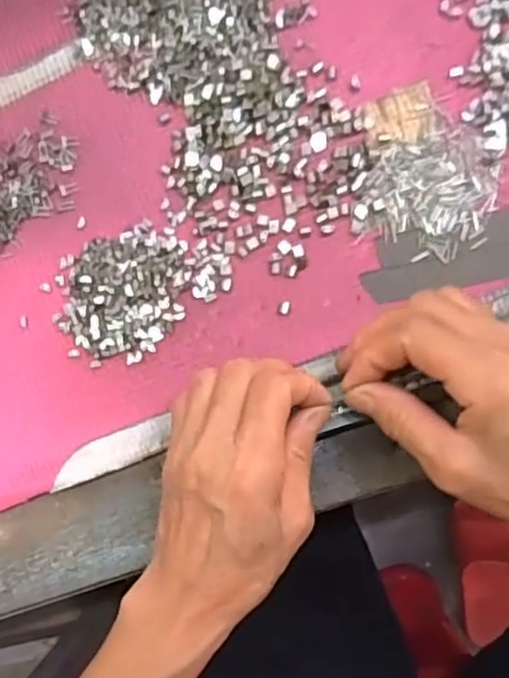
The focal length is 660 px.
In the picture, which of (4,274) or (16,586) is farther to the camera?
(4,274)

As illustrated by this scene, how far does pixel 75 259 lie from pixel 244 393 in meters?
0.143

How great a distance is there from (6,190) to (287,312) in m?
0.177

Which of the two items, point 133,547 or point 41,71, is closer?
point 133,547

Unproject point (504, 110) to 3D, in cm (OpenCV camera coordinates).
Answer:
(12.1, -10.7, 39.6)

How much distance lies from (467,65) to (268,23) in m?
0.107

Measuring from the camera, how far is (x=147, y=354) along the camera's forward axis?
0.370 m

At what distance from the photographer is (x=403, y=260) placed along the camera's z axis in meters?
0.381

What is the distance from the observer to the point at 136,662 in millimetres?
280

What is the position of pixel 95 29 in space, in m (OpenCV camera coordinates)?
(-0.094, -0.168, 0.415)

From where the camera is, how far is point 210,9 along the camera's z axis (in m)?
0.412

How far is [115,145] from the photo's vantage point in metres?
0.401

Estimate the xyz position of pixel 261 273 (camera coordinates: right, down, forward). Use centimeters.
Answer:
(0.1, -3.1, 37.9)

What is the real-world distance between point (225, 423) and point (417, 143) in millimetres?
191

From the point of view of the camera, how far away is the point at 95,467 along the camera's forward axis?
0.353 meters

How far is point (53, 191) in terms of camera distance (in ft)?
1.293

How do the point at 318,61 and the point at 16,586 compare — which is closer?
the point at 16,586

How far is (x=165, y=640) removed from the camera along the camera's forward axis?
0.279m

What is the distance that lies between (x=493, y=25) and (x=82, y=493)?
32.6 centimetres

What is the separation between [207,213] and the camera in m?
0.387

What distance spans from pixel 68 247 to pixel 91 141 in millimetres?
62
